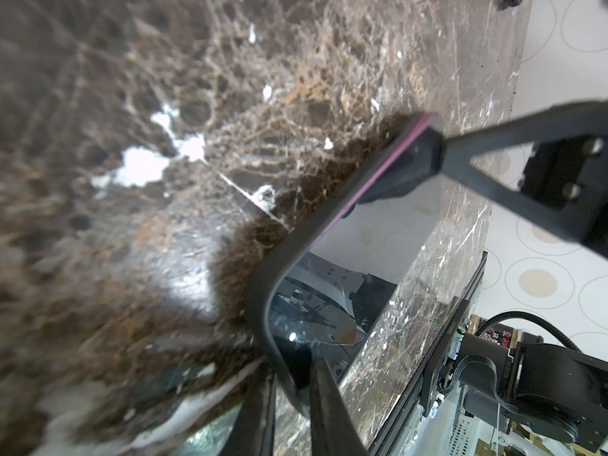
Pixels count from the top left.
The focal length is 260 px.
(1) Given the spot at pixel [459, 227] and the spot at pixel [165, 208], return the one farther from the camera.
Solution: The spot at pixel [459, 227].
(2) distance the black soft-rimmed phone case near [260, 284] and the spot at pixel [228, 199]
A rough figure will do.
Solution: 3cm.
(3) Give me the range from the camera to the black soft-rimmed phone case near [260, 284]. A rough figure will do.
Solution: 8cm.
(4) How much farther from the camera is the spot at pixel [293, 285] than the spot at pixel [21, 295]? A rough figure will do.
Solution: 5cm.
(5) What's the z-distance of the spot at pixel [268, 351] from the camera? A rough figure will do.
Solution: 8cm.
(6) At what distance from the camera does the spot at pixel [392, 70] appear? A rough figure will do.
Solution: 13cm.
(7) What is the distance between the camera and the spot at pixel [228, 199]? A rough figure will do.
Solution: 7cm.
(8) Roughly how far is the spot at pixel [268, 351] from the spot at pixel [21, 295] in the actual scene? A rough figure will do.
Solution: 6cm.
